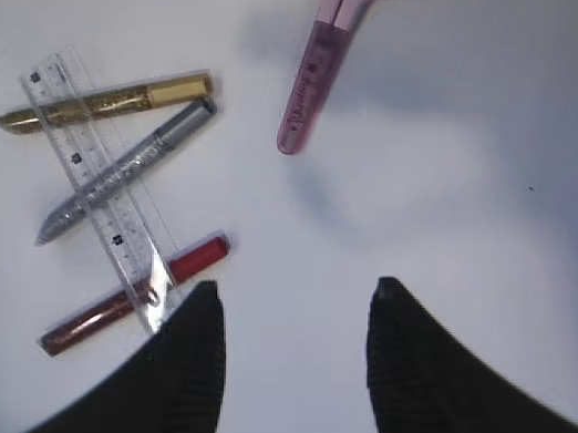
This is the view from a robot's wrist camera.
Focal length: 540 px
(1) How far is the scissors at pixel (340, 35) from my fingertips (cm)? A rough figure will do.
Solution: approximately 18 centimetres
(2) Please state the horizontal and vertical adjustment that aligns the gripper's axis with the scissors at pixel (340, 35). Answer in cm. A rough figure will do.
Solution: 3 centimetres to the right and 3 centimetres up
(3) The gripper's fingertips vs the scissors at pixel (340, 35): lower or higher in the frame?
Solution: lower
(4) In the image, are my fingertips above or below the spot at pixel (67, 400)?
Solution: above
